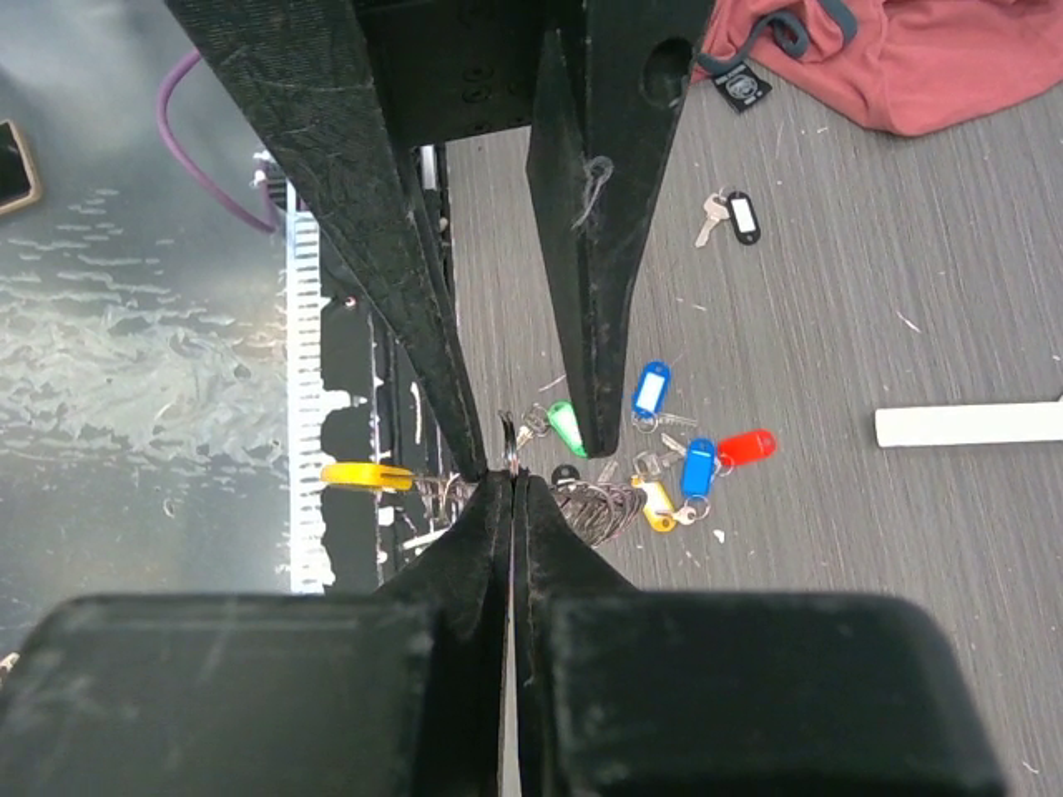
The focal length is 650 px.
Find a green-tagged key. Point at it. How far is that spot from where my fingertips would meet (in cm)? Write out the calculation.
Where the fingertips would meet: pixel (512, 484), depth ≈ 14.9 cm
Green-tagged key: pixel (555, 415), depth ≈ 51.2 cm
Forward = object depth - fingertip depth = 51.2 - 14.9 = 36.3 cm
Right of the fingertips ≈ 2.8 cm
Down from the fingertips ≈ -1.0 cm
Distance = sqrt(forward^2 + right^2 + down^2) = sqrt(36.3^2 + 2.8^2 + (-1.0)^2) = 36.4 cm
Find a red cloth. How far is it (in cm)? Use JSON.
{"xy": [927, 65], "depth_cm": 56.8}
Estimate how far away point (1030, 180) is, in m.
0.561
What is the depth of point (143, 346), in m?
0.525
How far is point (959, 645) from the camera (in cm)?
48.3
